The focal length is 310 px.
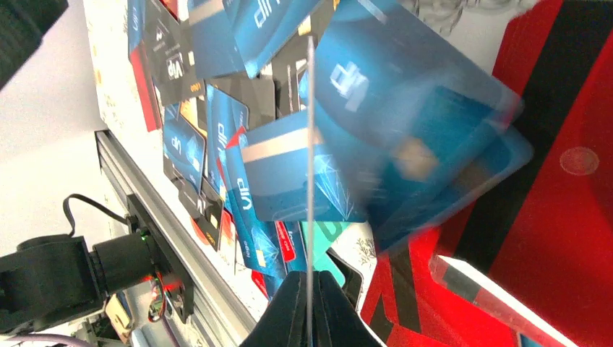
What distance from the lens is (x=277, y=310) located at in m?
0.067

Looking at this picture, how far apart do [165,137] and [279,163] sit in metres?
0.189

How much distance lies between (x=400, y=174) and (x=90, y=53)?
0.590 metres

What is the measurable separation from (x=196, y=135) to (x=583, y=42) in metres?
0.234

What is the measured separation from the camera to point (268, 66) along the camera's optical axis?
16.3 centimetres

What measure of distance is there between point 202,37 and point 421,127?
17.3cm

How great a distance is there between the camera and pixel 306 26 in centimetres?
13.8

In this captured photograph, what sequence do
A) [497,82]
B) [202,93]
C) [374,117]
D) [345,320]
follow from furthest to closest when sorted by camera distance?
1. [202,93]
2. [374,117]
3. [497,82]
4. [345,320]

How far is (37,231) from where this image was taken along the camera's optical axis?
0.577m

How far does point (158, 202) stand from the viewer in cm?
38.6

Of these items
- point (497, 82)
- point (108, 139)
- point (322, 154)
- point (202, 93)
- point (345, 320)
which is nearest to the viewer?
point (345, 320)

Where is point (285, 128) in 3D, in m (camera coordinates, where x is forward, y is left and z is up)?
(0.158, 0.011, 0.024)

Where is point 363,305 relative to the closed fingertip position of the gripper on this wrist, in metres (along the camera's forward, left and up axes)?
(0.052, -0.025, -0.027)

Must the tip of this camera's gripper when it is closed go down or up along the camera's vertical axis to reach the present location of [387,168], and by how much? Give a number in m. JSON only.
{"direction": "up", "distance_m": 0.037}

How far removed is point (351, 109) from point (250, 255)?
0.136m

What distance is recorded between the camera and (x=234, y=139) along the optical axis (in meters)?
0.202

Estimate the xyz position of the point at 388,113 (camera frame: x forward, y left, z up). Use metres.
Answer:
(0.104, -0.027, 0.021)

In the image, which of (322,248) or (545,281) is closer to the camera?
(545,281)

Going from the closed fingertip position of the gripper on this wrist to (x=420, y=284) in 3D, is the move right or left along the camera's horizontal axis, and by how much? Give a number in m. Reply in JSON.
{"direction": "right", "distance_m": 0.041}

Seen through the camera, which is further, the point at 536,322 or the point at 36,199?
the point at 36,199

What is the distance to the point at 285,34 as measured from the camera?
0.489ft

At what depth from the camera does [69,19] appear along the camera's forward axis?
18.39 inches

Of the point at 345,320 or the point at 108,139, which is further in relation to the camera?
the point at 108,139

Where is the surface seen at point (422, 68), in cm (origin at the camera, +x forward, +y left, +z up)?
(9.4, -3.5, 3.3)

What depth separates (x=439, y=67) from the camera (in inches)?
3.56

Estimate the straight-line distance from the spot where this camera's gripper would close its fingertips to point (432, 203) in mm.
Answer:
47

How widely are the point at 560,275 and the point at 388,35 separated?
0.085 m
